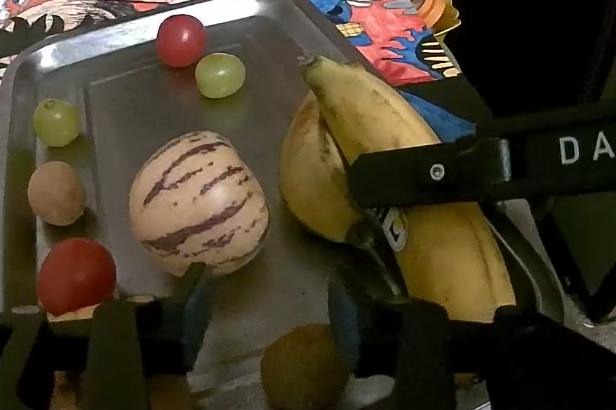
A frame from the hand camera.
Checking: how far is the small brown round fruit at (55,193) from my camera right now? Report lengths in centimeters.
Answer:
20.7 cm
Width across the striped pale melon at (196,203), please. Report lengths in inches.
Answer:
1.8 in
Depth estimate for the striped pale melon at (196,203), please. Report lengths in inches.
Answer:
6.6 in
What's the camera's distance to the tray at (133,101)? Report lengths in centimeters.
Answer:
28.4 cm
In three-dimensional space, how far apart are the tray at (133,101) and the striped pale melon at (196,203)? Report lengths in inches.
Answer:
5.3 in
